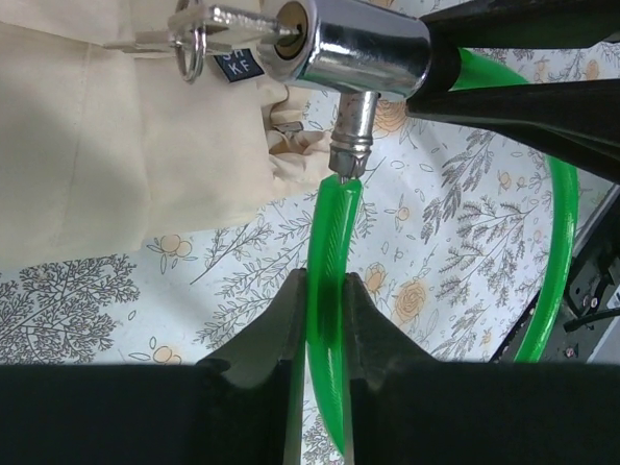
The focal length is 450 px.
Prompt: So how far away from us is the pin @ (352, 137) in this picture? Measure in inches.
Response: The camera is 4.5 inches from the pin @ (352, 137).

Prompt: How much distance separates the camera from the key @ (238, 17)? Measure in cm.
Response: Depth: 8.7 centimeters.

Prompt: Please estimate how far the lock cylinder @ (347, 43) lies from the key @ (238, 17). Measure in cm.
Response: About 2.4 centimeters.

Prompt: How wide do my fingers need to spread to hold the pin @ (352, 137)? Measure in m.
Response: I'd put it at 0.011 meters.

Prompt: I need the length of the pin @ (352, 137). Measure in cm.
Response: Roughly 2.2 centimeters.

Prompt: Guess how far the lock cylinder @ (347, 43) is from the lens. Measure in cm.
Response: Looks like 9.7 centimeters.

